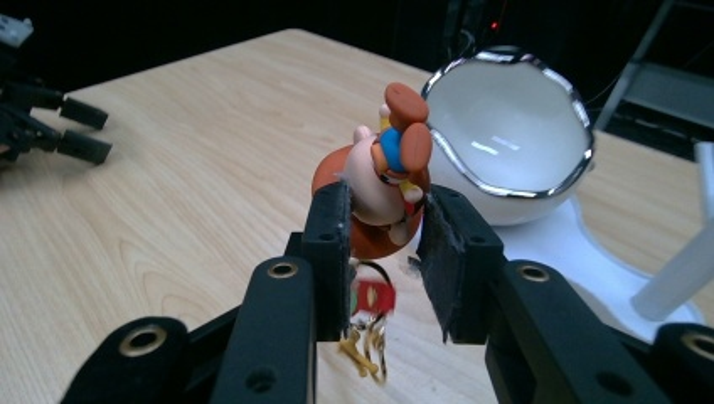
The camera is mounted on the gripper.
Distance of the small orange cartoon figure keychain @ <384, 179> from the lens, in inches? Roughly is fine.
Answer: About 4 in.
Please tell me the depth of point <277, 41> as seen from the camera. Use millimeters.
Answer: About 647 mm.
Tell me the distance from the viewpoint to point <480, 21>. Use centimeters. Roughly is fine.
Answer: About 176 cm.
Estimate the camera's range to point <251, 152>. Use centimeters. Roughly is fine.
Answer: About 39 cm.
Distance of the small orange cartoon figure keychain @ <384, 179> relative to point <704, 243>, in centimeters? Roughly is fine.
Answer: About 20 cm.
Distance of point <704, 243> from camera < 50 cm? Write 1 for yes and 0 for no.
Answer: 1
